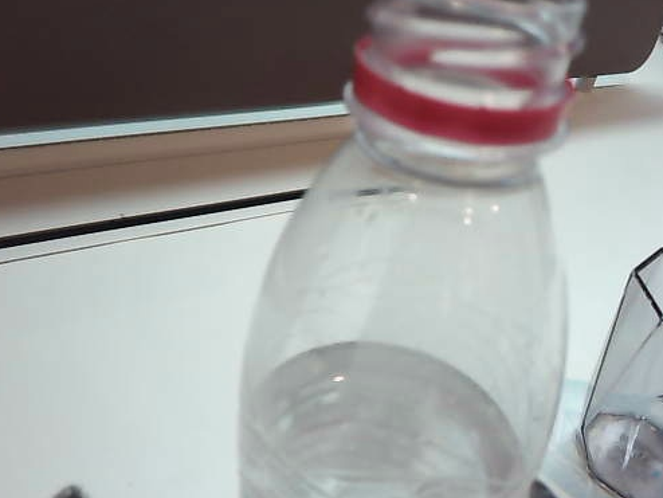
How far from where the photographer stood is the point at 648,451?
0.255 metres

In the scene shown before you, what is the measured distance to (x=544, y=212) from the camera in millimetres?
510

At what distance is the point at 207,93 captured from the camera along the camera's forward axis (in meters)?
0.540

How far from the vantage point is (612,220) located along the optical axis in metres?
0.507

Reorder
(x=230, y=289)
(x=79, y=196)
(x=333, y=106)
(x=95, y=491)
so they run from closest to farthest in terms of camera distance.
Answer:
1. (x=95, y=491)
2. (x=230, y=289)
3. (x=79, y=196)
4. (x=333, y=106)

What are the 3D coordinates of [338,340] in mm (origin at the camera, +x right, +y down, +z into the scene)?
(4, 53, 353)

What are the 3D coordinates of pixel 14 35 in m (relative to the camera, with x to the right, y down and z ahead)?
(-0.221, -0.149, 0.444)

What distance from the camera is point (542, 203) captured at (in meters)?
0.524

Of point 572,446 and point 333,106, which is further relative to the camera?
point 333,106

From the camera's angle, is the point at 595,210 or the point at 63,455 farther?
the point at 595,210

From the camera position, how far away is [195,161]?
519 millimetres

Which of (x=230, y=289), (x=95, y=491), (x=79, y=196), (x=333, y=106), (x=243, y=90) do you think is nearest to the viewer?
(x=95, y=491)

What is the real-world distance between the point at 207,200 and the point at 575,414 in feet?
0.976

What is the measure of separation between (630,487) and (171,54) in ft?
1.447

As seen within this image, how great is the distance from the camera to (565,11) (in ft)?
2.179

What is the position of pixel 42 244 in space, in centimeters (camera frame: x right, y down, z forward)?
(-18.5, -0.2, 40.2)

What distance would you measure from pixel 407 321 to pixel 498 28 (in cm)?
42.4

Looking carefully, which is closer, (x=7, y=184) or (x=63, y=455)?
(x=63, y=455)

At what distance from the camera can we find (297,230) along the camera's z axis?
0.447 metres

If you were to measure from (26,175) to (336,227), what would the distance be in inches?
9.26

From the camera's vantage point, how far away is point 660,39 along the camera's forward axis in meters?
1.047

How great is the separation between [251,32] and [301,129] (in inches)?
4.21

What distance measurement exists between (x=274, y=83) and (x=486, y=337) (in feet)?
1.047
